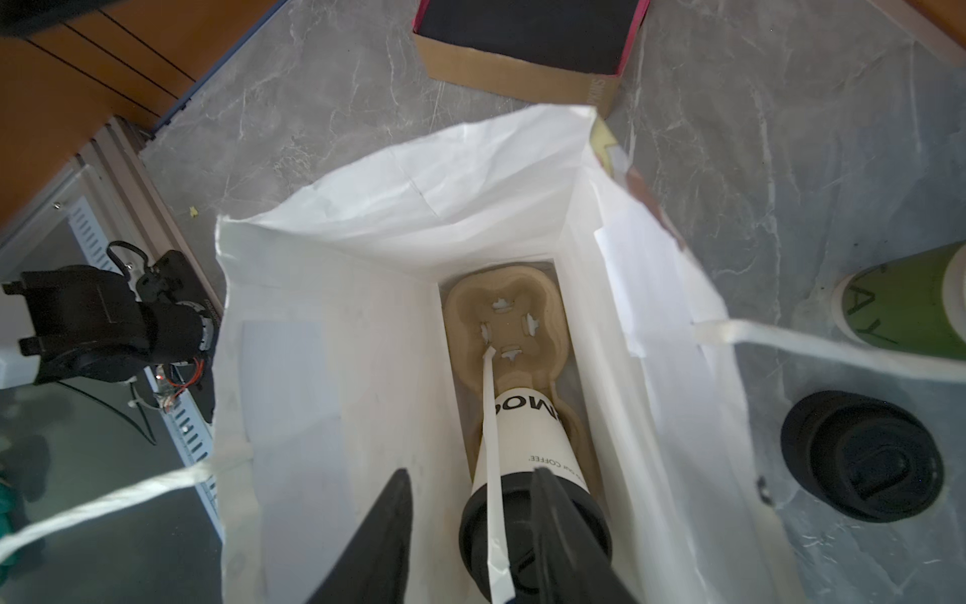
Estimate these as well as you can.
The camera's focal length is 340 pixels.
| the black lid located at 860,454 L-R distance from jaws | right 11.5 inches |
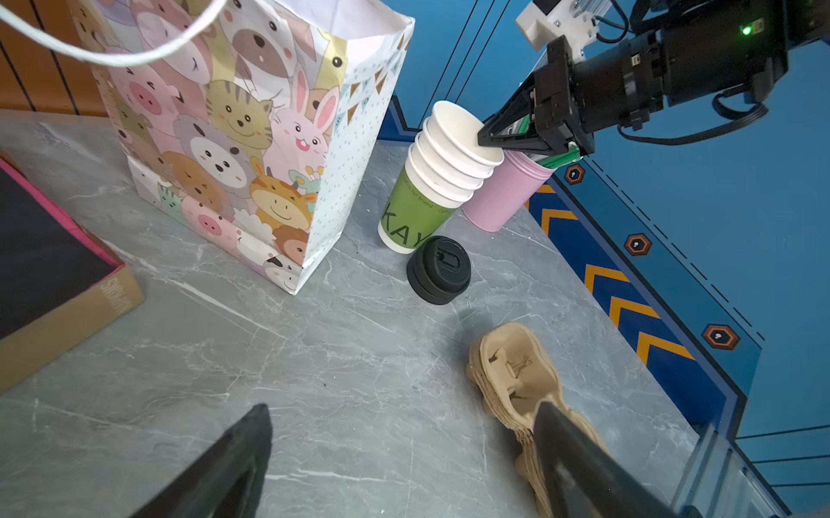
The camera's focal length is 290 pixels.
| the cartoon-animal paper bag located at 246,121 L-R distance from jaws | left 4.5 inches |
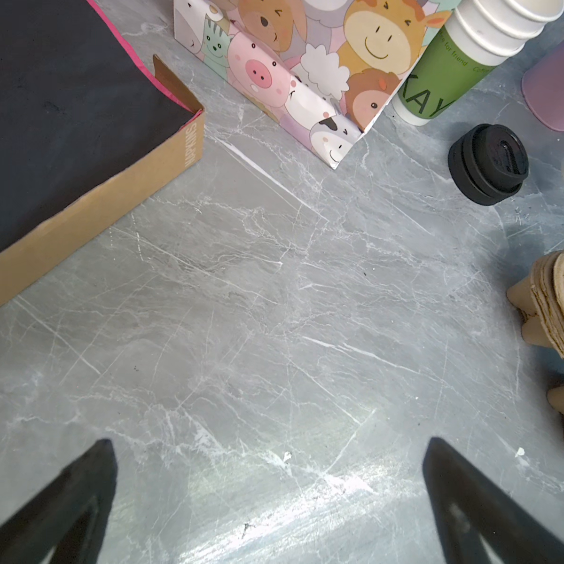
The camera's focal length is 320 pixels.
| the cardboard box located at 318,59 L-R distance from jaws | right 1.5 inches |
